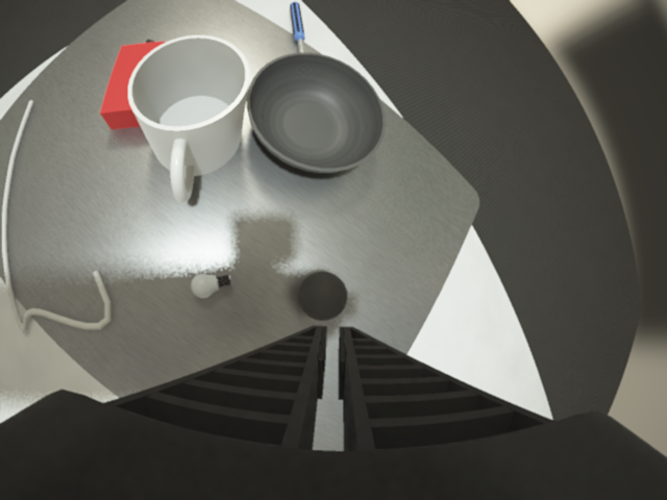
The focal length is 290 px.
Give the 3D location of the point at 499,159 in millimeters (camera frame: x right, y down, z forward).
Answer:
(1082, -587, 1627)

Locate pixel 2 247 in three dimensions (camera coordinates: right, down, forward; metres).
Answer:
(-0.330, -0.003, 0.154)

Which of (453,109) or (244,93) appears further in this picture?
(453,109)

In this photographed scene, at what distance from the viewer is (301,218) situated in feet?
0.89

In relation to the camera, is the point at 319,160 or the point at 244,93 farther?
the point at 319,160

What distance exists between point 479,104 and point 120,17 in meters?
2.02

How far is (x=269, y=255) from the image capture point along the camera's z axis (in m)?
0.26

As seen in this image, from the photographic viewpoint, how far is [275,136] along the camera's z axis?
26.4 centimetres

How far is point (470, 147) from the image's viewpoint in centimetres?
153.4

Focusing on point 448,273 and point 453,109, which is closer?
point 448,273

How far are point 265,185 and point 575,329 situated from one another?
2798mm

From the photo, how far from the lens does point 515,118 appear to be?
1788 mm

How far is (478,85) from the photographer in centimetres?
167.2

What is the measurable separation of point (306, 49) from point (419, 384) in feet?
1.19

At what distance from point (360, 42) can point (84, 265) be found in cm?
170.0

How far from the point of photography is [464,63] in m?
1.66

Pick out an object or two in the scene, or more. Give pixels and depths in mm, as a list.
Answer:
- bulb [208,283]: 221 mm
- ball [322,296]: 228 mm
- mug [188,98]: 239 mm
- bowl [315,113]: 284 mm
- screwdriver [297,25]: 278 mm
- block [119,83]: 189 mm

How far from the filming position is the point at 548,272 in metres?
1.72
